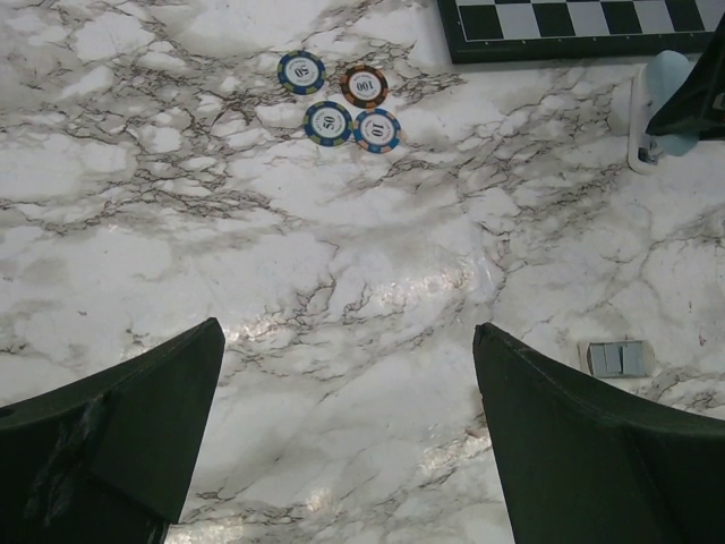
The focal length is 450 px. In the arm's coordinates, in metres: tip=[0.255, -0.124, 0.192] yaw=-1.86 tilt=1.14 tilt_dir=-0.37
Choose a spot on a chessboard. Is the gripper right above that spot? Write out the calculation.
Chessboard: at (487, 31)
Where the gripper would land: (317, 365)
Offset right in the image ~ 0.137 m
Offset up in the image ~ 0.283 m
Image right, in the arm's axes = (cos(yaw), sin(yaw)) = (cos(-1.86), sin(-1.86)) = (-0.285, -0.958)
Image up, in the arm's axes = (-sin(yaw), cos(yaw)) = (0.958, -0.285)
Move = offset right * image right + offset up * image up = 0.137 * (-0.285, -0.958) + 0.283 * (0.958, -0.285) = (0.232, -0.212) m
Goal = tip + move = (0.255, -0.124) + (0.232, -0.212) = (0.487, -0.336) m
Length of the move = sqrt(0.232**2 + (-0.212)**2) = 0.314 m
Lined up (within 0.02 m)? 0.314 >= 0.02, so no
